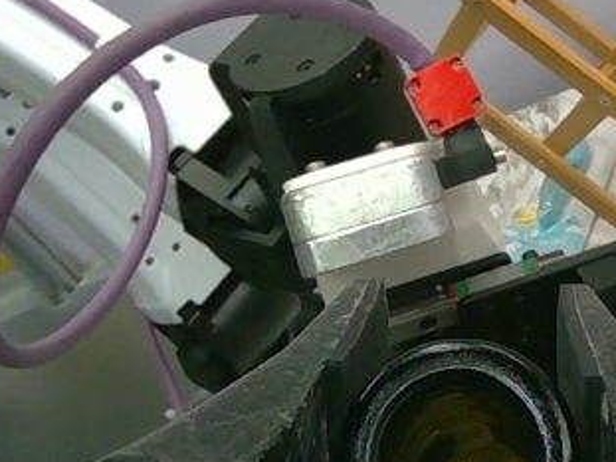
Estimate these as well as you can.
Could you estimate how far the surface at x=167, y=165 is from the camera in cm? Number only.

40.7

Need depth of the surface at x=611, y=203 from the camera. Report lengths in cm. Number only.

61.2

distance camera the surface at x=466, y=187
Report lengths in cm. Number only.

24.3

